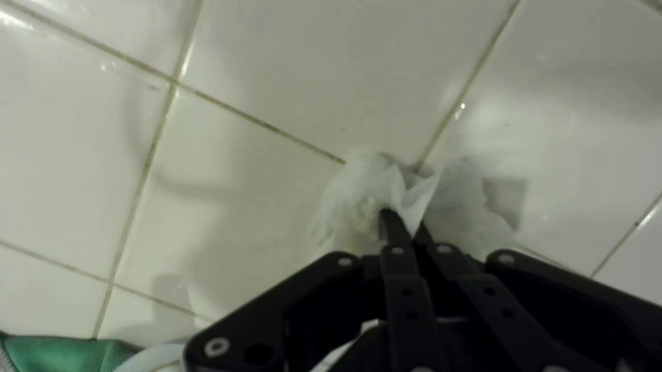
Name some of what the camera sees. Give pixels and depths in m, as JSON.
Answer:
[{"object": "green cloth", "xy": [61, 354], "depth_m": 0.203}, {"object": "crumpled white tissue", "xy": [357, 201], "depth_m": 0.169}]

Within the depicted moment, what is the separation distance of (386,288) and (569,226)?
0.435ft

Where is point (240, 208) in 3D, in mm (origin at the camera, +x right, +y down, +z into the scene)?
(-45, 9, 182)

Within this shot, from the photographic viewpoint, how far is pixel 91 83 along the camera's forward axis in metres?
0.160

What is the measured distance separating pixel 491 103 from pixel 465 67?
2.0 cm

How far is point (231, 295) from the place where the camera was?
20.0cm

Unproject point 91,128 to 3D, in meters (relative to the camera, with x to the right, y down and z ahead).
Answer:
(-0.107, -0.027, 0.167)

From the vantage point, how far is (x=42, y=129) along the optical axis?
0.167 meters

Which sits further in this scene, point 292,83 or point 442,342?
point 292,83

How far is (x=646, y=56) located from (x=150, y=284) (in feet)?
0.819

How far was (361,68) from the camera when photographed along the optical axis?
0.157 meters

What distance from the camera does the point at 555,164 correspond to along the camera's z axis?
173mm

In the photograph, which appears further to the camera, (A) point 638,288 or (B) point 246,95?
(A) point 638,288

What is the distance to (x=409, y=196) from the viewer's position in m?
0.160

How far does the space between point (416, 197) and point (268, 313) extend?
3.37 inches

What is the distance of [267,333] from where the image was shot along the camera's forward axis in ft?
0.295

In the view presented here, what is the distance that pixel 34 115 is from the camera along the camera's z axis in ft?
0.542

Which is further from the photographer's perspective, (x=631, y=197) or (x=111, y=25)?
(x=631, y=197)
